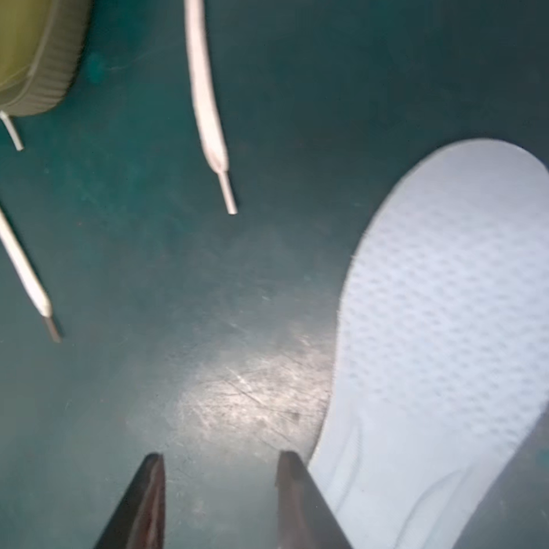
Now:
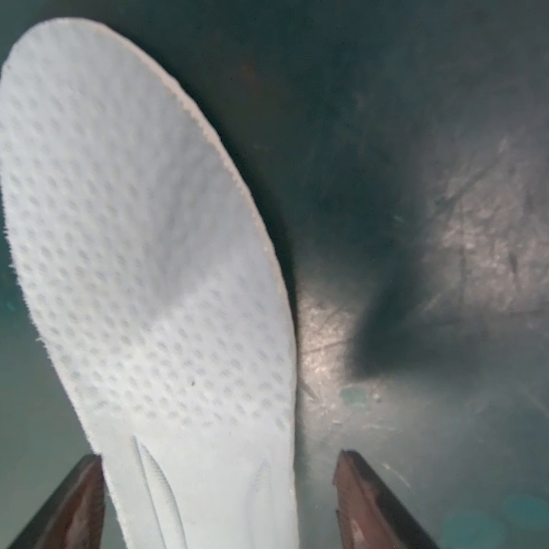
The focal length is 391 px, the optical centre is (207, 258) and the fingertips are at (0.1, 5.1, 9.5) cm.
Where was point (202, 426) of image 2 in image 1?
[424, 426]
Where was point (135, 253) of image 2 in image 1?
[454, 292]
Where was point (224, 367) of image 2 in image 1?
[474, 394]
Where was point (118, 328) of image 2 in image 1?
[403, 333]
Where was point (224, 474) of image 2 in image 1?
[417, 465]
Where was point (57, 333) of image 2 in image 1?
[352, 314]
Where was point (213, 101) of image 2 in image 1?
out of view
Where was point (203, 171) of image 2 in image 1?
out of view
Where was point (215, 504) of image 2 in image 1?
[392, 484]
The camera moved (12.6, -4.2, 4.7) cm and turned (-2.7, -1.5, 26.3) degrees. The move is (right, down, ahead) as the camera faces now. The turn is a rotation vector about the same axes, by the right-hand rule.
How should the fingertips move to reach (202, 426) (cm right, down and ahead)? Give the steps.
Match in image 1: (424, 426)
Lens distortion: small
Without the rotation = (424, 426) rotated by (2.7, 1.5, -26.3) degrees = (483, 293)
Parallax in x = 483 − 202 = 281 px
Pixels from centre = 483 − 207 = 276 px
Depth = (focal length × move right − pixels from centre × move ahead) ÷ parallax = (391 × 12.6 − 276 × 4.7) ÷ 281 = (4926.6 − 1297.2) ÷ 281 = 3629.4 ÷ 281 = 12.9 cm
Right of the camera ≈ -0.1 cm
Down from the camera ≈ 5.2 cm
From the fingertips = (right, down, depth) − fingertips = (-0.1, 5.2, 12.9) − (0.1, 5.1, 9.5) = (-0.2, 0.1, 3.4) cm
Between the fingers? no
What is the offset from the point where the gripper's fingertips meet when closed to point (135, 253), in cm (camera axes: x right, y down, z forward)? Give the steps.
Match in image 1: (454, 292)
Lens distortion: small
Without the rotation = (454, 292) rotated by (2.7, 1.5, -26.3) degrees = (454, 157)
Parallax in x = 454 − 135 = 319 px
Pixels from centre = 454 − 207 = 247 px
Depth = (focal length × move right − pixels from centre × move ahead) ÷ parallax = (391 × 12.6 − 247 × 4.7) ÷ 319 = (4926.6 − 1160.9) ÷ 319 = 3765.7 ÷ 319 = 11.8 cm
Right of the camera = (x − centre x) × depth ÷ focal length = (135 − 207) × 11.8 ÷ 391 = -2.2 cm
Down from the camera = (y − centre y) × depth ÷ focal length = (253 − 258) × 11.8 ÷ 391 = -0.2 cm
From the fingertips = (right, down, depth) − fingertips = (-2.2, -0.2, 11.8) − (0.1, 5.1, 9.5) = (-2.3, -5.3, 2.3) cm
Between the fingers? no
